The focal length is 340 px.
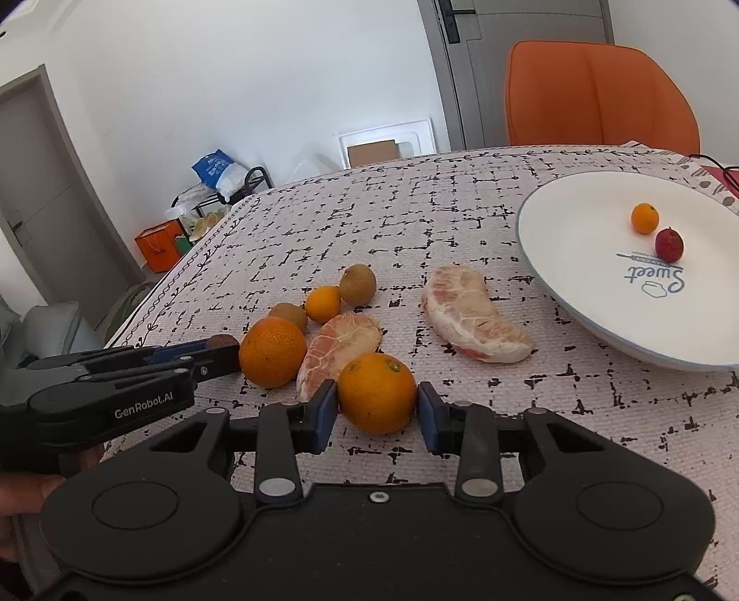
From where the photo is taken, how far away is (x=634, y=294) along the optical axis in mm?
174

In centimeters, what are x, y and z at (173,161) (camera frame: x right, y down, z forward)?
(-131.2, -91.7, 177.3)

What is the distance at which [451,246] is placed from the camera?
258 mm

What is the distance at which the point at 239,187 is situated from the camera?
66.07 inches

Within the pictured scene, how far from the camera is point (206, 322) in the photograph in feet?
0.87

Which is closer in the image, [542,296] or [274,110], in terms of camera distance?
[542,296]

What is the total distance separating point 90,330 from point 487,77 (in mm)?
2099

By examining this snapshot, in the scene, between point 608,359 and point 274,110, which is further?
point 274,110

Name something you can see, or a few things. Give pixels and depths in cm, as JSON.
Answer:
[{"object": "kumquat", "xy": [644, 218], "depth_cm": 20.0}, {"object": "white plate", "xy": [578, 240], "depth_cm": 21.9}]

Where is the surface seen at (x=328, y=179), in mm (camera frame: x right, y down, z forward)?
(-73, -179, 465)

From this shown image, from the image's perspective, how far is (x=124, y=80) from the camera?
1.37m

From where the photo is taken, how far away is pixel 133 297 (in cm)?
212.1

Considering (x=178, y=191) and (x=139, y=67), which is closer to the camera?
(x=139, y=67)

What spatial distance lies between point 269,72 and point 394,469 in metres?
1.84

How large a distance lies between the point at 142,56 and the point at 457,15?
70.41 inches

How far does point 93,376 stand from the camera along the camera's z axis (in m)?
0.13

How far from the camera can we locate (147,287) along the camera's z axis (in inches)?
85.01

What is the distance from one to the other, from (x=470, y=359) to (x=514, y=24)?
161.0 centimetres
